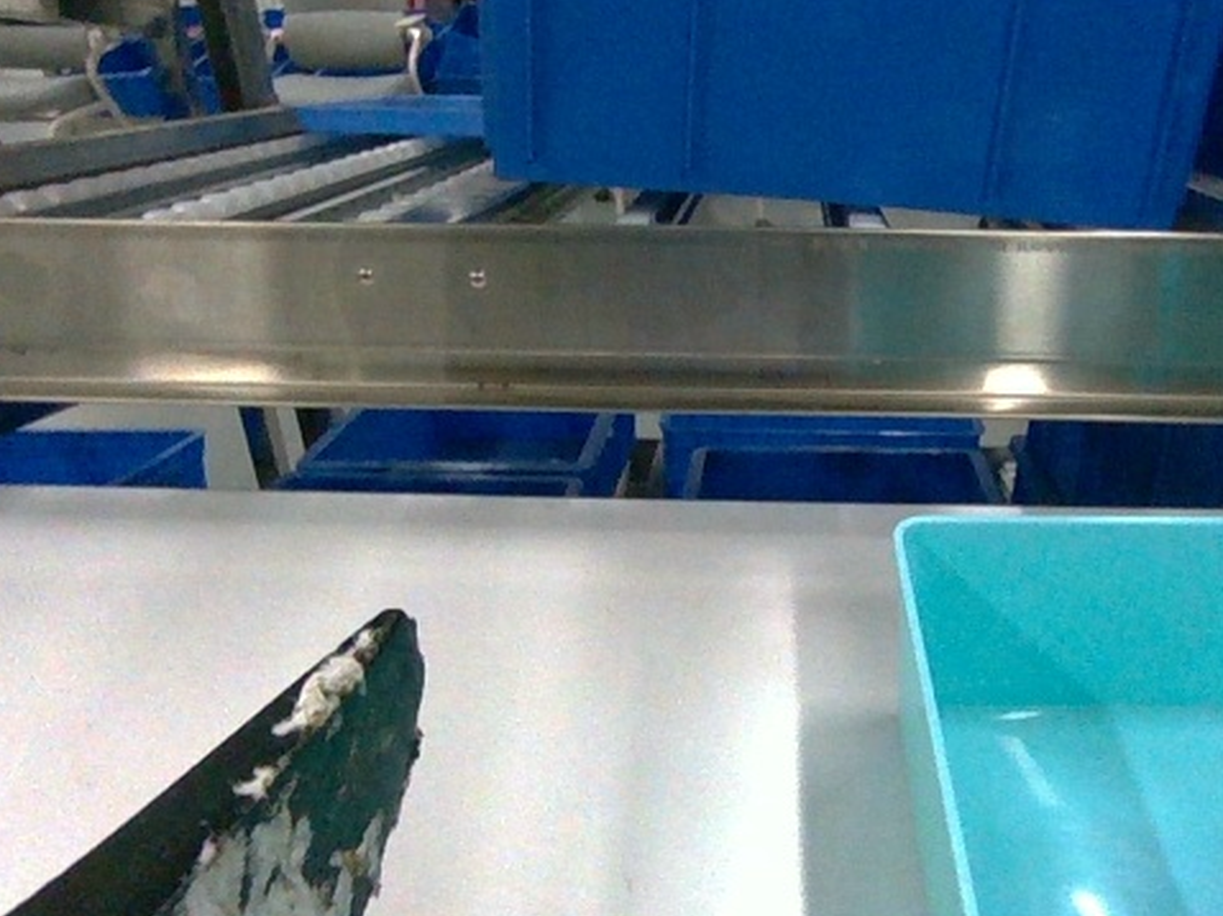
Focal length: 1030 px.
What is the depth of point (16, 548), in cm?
57.1
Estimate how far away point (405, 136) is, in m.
1.117
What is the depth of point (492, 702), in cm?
46.7
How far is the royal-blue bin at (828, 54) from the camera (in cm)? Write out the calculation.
True size ≈ 43.7 cm
Edges: (481, 26), (1208, 85)
Size in pixels = √((1208 - 481)² + (85 - 26)²) = 729 px
Distance = focal length × true size / size in pixels = 1030 × 43.7 / 729 = 61.7 cm
